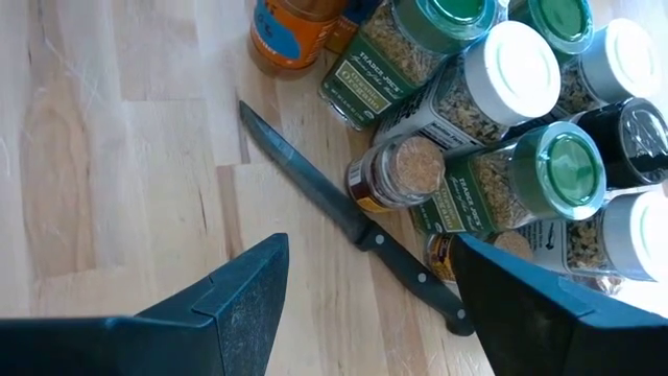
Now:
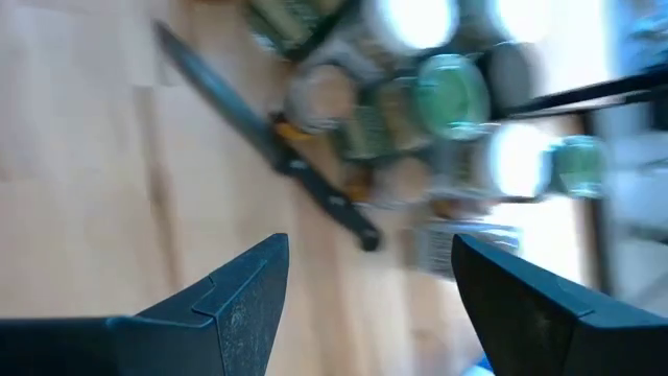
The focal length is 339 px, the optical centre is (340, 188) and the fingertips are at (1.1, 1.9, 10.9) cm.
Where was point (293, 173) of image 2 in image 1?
[372, 248]
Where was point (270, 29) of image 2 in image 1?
[351, 101]
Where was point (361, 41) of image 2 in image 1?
[455, 112]
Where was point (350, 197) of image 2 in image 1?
[435, 273]
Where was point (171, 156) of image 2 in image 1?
[250, 234]
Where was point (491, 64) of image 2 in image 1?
[607, 129]
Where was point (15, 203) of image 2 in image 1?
[104, 291]
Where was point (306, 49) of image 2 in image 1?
[386, 118]
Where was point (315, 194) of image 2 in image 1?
[395, 271]
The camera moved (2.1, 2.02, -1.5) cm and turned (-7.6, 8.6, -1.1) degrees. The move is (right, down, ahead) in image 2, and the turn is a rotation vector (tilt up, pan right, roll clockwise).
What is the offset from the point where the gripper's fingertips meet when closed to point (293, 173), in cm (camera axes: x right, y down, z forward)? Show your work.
In image 1: (372, 248)
Lens distortion: small
With the camera's turn undone = (372, 248) rotated by (7.6, -8.6, 1.1) degrees = (320, 202)
Disparity in y = 202 - 173 = 29 px
Pixels from centre = 202 - 188 = 14 px
Depth = (focal length × move down - pixels from centre × move ahead) / disparity = (339 × 2.02 - 14 × (-1.5)) / 29 = (684.78 - (-21)) / 29 = 705.78 / 29 = 24.3 cm
Right of the camera = (x - centre x) × depth / focal length = (293 - 340) × 24.3 / 339 = -3.4 cm
Down from the camera = (y - centre y) × depth / focal length = (173 - 188) × 24.3 / 339 = -1.1 cm
From the fingertips = (right, down, depth) - fingertips = (-3.4, -1.1, 24.3) - (1.1, 1.9, 10.9) = (-4.5, -3.0, 13.4) cm
Between the fingers? no
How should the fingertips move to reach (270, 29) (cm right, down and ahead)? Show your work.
In image 1: (351, 101)
Lens distortion: small
With the camera's turn undone = (351, 101) rotated by (7.6, -8.6, 1.1) degrees = (301, 50)
Disparity in x = 301 - 270 = 31 px
Pixels from centre = 301 - 340 = -39 px
Depth = (focal length × move right - pixels from centre × move ahead) / disparity = (339 × 2.1 - (-39) × (-1.5)) / 31 = (711.9 - 58.5) / 31 = 653.4 / 31 = 21.1 cm
Right of the camera = (x - centre x) × depth / focal length = (270 - 340) × 21.1 / 339 = -4.4 cm
Down from the camera = (y - centre y) × depth / focal length = (29 - 188) × 21.1 / 339 = -9.9 cm
From the fingertips = (right, down, depth) - fingertips = (-4.4, -9.9, 21.1) - (1.1, 1.9, 10.9) = (-5.5, -11.8, 10.2) cm
Between the fingers? no
